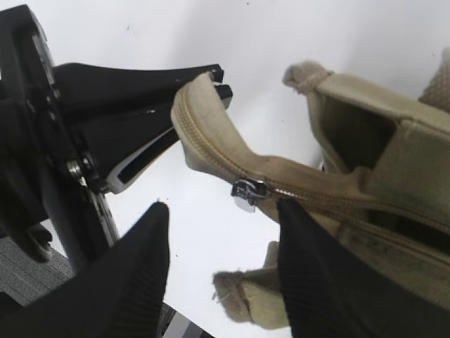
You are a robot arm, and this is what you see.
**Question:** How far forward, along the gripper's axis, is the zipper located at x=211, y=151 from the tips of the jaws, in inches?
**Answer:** ~0.4 in

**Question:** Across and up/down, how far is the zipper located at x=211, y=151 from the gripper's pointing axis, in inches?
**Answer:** 0.1 in to the left / 1.0 in up

